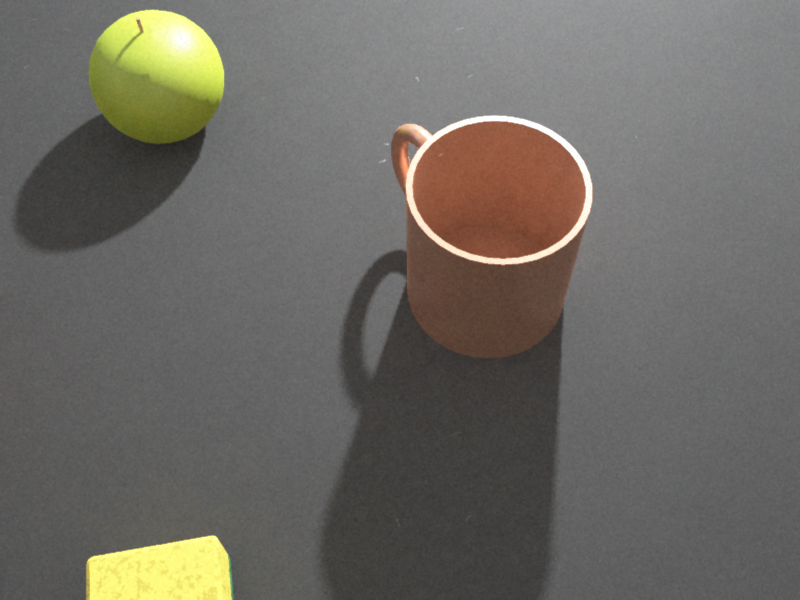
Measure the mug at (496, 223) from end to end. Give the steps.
True size ≈ 12.9 cm
Edges: (486, 117), (509, 355)
Size in the image = √((509 − 486)² + (355 − 117)²) = 239 px
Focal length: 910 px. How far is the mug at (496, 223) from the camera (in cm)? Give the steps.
Depth = focal length × true size / size in the image = 910 × 12.9 / 239 = 49.1 cm
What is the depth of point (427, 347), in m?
0.508
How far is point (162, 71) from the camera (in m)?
0.527
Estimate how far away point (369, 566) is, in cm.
44.7
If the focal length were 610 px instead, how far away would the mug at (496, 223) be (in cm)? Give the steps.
Depth = focal length × true size / size in the image = 610 × 12.9 / 239 = 32.9 cm
